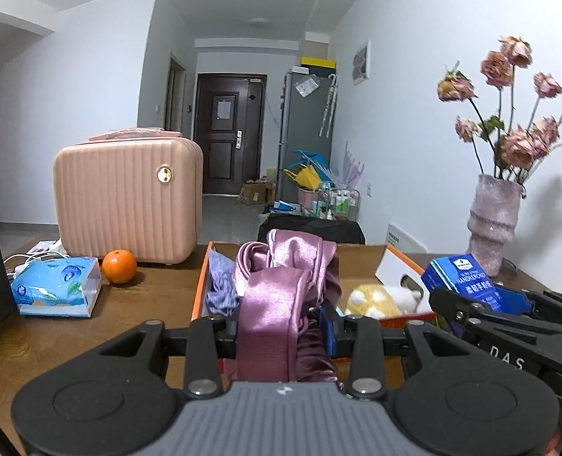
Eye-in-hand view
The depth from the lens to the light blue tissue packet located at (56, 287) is 0.30 meters.
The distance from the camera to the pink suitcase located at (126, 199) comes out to 0.44 meters.
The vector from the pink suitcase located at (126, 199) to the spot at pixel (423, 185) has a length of 1.25 meters.
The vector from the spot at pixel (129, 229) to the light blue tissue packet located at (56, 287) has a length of 0.19 meters.
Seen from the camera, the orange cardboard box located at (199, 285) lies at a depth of 0.31 meters.
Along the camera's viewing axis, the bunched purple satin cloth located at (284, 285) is 0.12 meters out.
